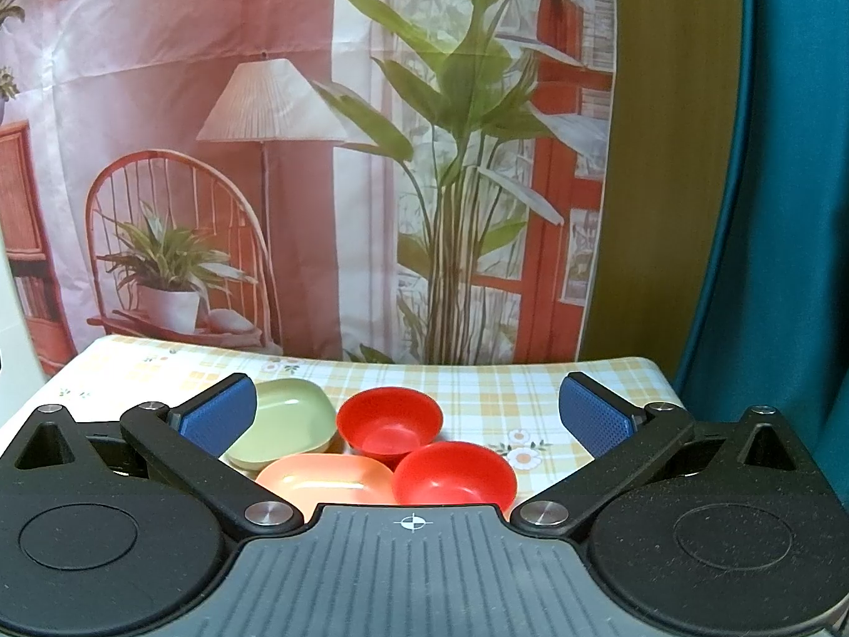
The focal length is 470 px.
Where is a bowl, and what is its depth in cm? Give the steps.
Location: (382, 423)
Edge pixels: (351, 447), (425, 394)
Apparent size = sqrt((425 - 351)^2 + (447 - 394)^2) = 91 px
Physical size: about 10.5 cm
Depth = focal length * physical size / apparent size = 470 * 10.5 / 91 = 54.2 cm
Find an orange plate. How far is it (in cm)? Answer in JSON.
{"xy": [309, 480], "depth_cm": 45.1}
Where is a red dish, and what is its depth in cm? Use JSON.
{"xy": [445, 471], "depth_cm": 45.1}
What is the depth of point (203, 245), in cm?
73.4
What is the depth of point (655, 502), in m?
0.054
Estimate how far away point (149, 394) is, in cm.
58.1
